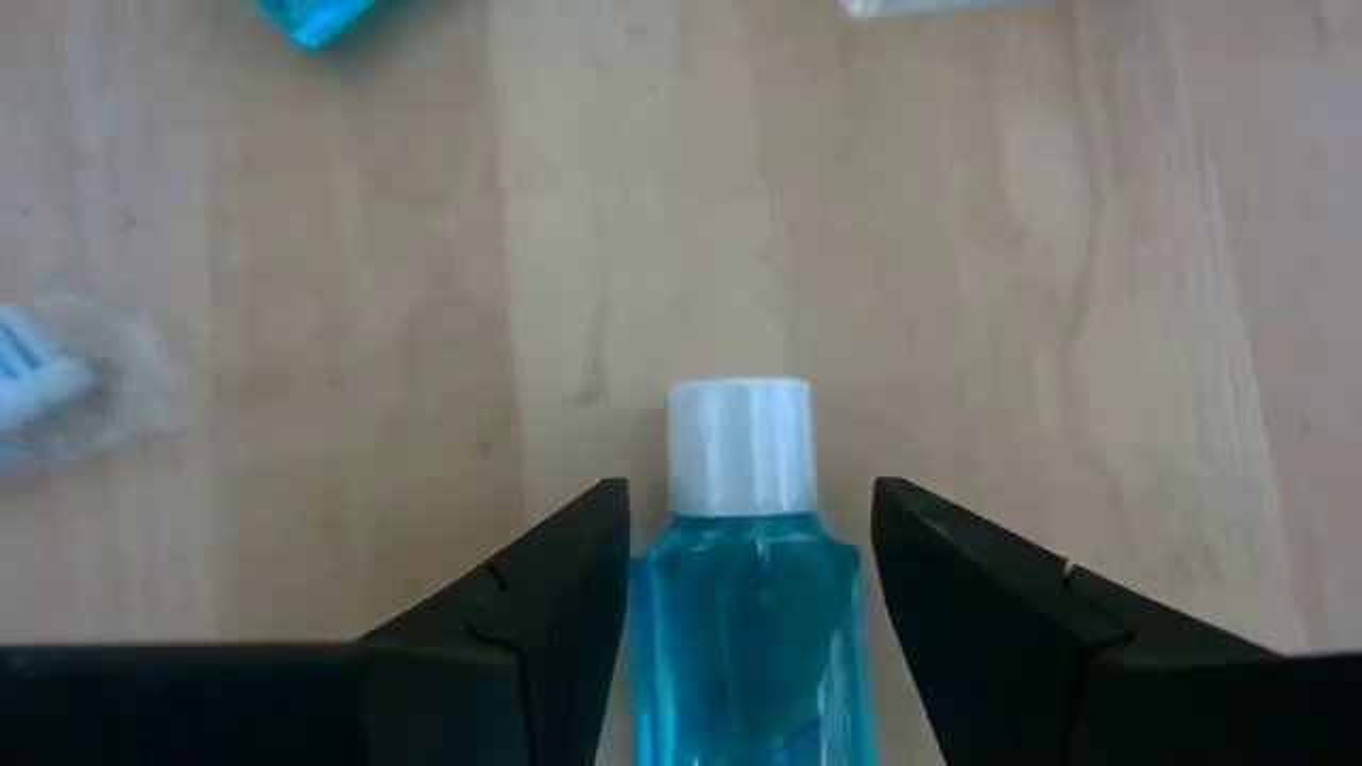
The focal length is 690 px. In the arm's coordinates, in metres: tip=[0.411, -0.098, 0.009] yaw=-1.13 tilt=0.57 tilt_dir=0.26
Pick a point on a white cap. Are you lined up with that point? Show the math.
White cap: at (741, 450)
Spot straight below the gripper: (751, 503)
Error right in the picture ~ -0.004 m
Error up in the picture ~ 0.008 m
Picture right, in the arm's axes = (cos(yaw), sin(yaw)) = (cos(-1.13), sin(-1.13)) = (0.427, -0.904)
Picture up, in the arm's axes = (-sin(yaw), cos(yaw)) = (0.904, 0.427)
Move = error right * picture right + error up * picture up = -0.004 * (0.427, -0.904) + 0.008 * (0.904, 0.427) = (0.006, 0.007) m
Goal = tip + move = (0.411, -0.098) + (0.006, 0.007) = (0.417, -0.091) m
Distance to move = sqrt(0.006**2 + 0.007**2) = 0.009 m
Lined up (within 0.02 m)? 0.009 < 0.02, so yes
